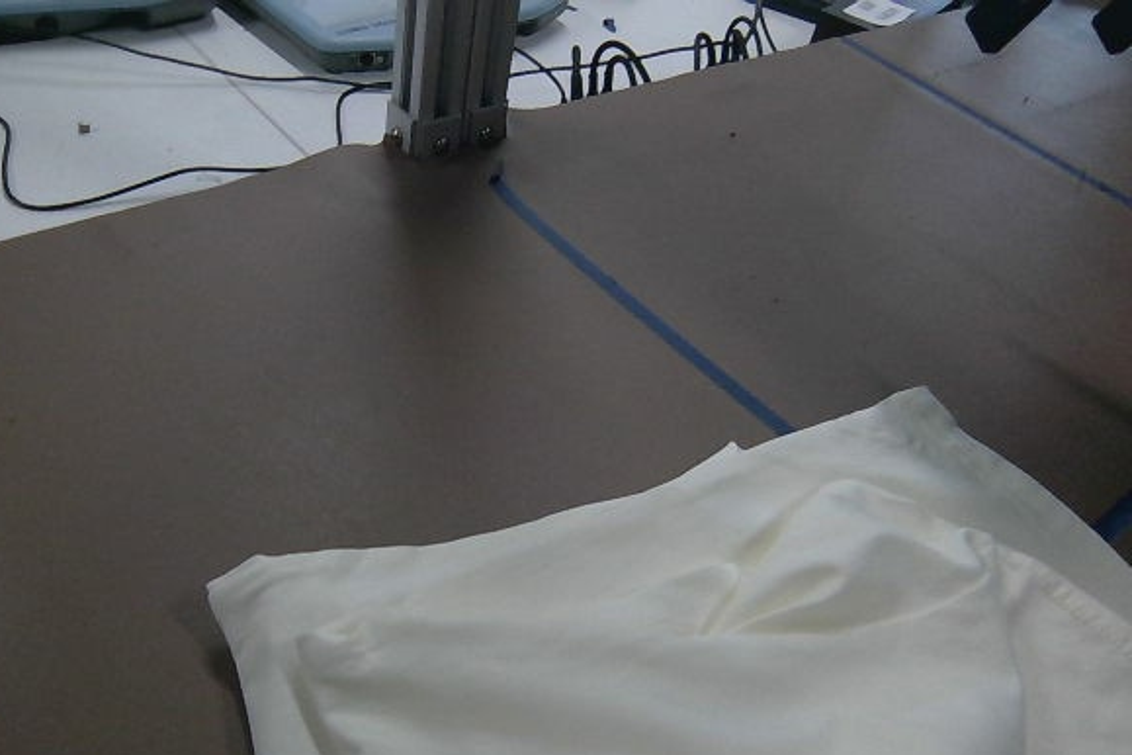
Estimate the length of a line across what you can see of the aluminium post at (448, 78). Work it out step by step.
Real size: about 6.6 cm
Endpoints: (393, 74), (508, 84)
Apparent size = sqrt((508 - 393)^2 + (84 - 74)^2) = 115 px
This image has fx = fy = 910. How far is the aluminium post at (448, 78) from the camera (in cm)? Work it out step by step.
Distance from the camera = focal length * real size / apparent size = 910 * 6.6 / 115 = 52.2 cm
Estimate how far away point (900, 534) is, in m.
0.351
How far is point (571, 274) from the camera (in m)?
0.471
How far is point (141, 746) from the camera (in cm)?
27.6
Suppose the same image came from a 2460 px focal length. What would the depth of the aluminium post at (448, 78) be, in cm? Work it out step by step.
Distance from the camera = focal length * real size / apparent size = 2460 * 6.6 / 115 = 141.2 cm
